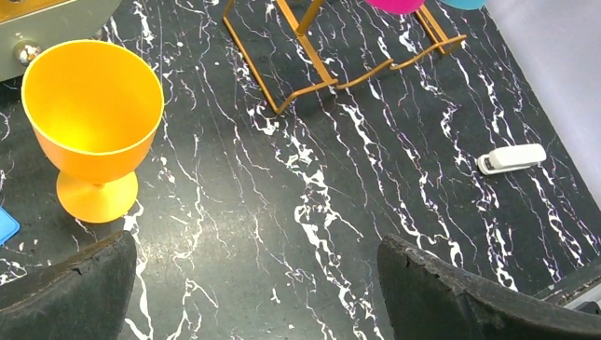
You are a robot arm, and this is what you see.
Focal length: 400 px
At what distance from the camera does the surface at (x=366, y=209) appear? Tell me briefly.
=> From where the picture was taken, the surface at (x=366, y=209) is about 506 mm away.
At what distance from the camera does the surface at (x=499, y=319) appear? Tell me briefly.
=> From where the picture was taken, the surface at (x=499, y=319) is about 76 mm away.
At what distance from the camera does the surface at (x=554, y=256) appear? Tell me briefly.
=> From where the picture was taken, the surface at (x=554, y=256) is about 620 mm away.
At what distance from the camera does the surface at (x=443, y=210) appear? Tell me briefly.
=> From where the picture was taken, the surface at (x=443, y=210) is about 560 mm away.
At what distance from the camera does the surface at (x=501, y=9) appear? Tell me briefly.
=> From where the picture was taken, the surface at (x=501, y=9) is about 798 mm away.
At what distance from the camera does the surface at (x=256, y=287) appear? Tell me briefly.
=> From where the picture was taken, the surface at (x=256, y=287) is about 410 mm away.
